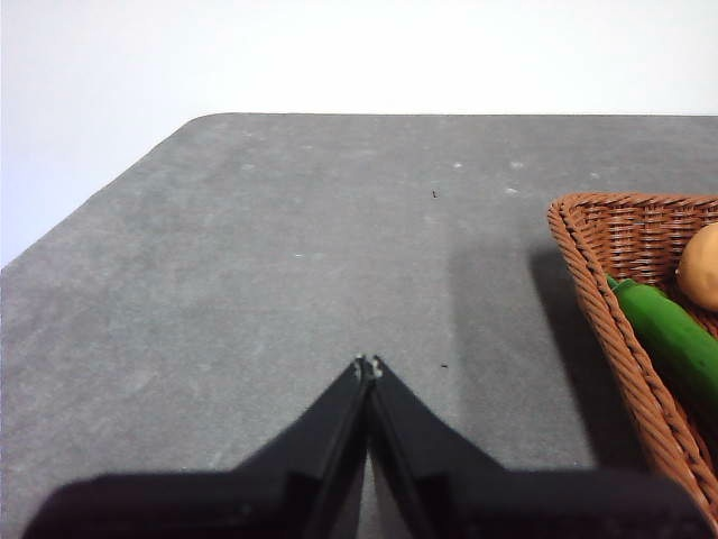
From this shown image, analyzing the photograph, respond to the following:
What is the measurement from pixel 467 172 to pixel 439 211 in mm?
101

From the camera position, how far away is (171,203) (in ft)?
1.62

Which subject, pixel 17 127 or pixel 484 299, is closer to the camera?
pixel 484 299

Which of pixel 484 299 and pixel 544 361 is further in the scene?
pixel 484 299

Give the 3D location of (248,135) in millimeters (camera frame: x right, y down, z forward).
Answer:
(-158, -179, 677)

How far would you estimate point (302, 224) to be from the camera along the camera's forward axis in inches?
17.90

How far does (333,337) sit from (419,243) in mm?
135

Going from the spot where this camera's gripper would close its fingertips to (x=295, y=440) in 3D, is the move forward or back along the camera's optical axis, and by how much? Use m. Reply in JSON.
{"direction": "back", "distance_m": 0.045}

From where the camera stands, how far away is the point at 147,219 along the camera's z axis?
46.6 cm

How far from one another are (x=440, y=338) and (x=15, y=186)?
0.81m

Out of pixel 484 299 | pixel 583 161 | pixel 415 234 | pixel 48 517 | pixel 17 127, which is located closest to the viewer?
pixel 48 517

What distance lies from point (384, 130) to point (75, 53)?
17.76 inches

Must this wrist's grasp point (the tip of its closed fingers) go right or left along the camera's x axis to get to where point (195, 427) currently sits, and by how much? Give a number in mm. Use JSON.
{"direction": "left", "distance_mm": 89}

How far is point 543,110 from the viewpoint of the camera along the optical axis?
72.2 centimetres

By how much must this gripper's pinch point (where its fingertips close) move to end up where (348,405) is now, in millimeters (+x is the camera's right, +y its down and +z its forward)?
(-4, 0, -31)

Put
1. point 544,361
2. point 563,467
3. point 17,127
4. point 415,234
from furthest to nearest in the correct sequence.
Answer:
point 17,127
point 415,234
point 544,361
point 563,467

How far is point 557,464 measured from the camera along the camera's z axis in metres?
0.24

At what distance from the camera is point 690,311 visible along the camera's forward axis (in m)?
0.32

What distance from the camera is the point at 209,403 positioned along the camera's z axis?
0.28 m

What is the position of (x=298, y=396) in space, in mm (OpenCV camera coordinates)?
(-38, 70, 282)

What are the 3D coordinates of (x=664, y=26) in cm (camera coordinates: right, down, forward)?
(38.3, -31.4, 65.7)

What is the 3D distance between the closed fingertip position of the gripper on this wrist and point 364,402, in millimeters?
22

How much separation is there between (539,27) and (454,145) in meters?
0.21

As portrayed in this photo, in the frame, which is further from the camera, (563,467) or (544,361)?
(544,361)

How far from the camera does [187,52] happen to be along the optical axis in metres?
0.71

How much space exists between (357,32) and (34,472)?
62.2 centimetres

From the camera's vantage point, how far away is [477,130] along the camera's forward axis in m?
0.67
